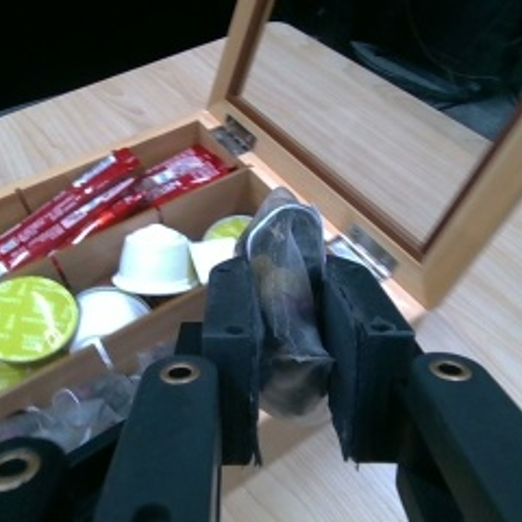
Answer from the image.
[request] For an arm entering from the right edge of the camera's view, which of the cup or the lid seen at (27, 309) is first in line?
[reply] the cup
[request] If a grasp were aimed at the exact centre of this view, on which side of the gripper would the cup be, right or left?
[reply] left
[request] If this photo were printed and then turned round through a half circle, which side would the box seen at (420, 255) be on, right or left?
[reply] left
